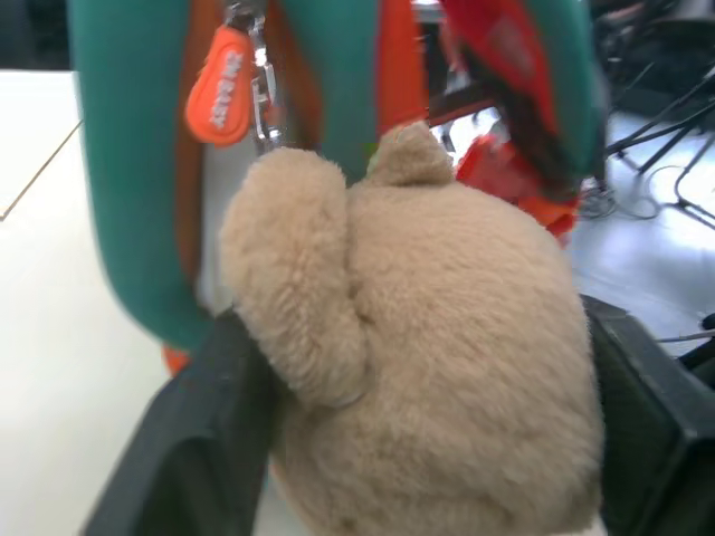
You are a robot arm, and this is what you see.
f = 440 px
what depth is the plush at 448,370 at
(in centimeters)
Roughly 6.2 centimeters.

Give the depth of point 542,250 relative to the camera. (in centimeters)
Roughly 7.7 centimeters.

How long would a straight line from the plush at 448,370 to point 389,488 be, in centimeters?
Roughly 2.1 centimeters.

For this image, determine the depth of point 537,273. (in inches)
Roughly 2.8 inches.

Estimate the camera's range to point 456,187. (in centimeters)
Roughly 9.1 centimeters.

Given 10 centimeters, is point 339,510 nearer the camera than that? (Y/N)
Y.

